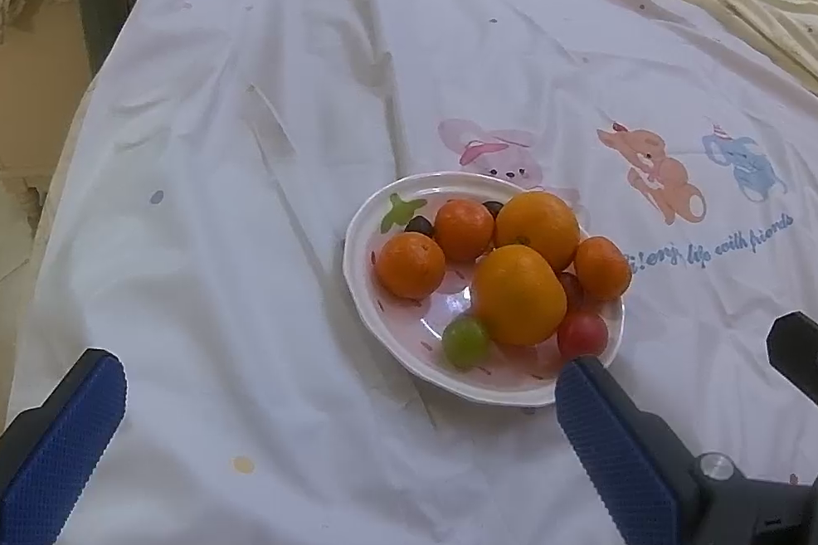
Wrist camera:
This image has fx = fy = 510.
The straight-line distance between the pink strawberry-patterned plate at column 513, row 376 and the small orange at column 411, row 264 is 9.4 centimeters.
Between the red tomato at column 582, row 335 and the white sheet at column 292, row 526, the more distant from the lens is the red tomato.
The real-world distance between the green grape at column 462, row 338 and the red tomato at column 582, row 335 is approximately 7.5 centimeters.
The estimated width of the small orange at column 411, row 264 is 4.2 centimeters.
